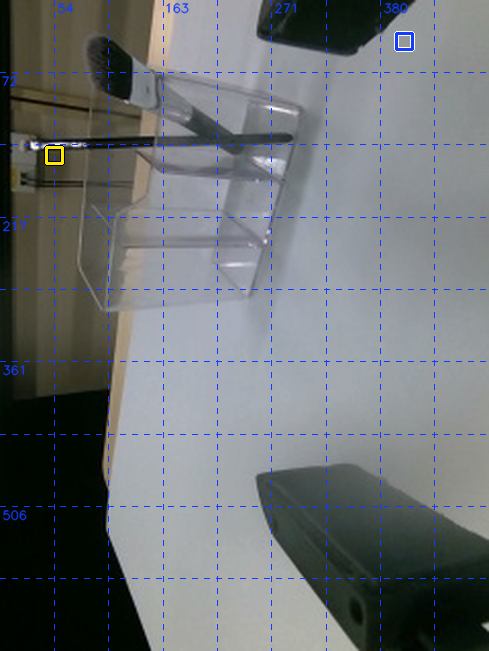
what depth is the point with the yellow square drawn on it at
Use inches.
52.7in

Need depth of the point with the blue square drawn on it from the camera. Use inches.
7.3in

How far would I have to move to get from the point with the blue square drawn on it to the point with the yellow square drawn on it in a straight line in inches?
54.7in

